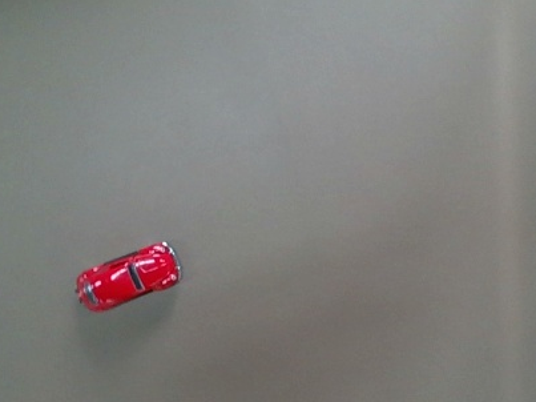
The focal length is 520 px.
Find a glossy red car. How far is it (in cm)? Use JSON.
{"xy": [129, 277], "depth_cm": 52.1}
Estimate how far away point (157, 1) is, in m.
0.522
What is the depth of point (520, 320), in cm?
56.6
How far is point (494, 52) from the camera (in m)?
0.534
